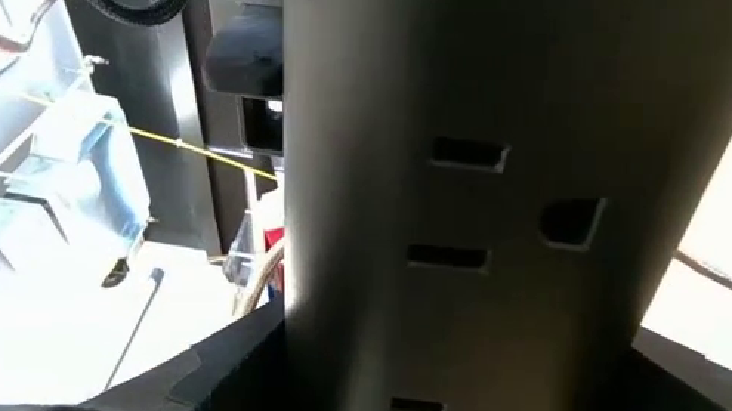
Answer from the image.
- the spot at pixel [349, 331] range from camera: 6.8 centimetres.
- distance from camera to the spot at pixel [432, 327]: 6.5 centimetres.
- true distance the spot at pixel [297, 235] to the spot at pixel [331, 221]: 0.8 centimetres.
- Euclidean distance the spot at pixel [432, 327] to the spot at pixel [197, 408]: 3.1 centimetres.
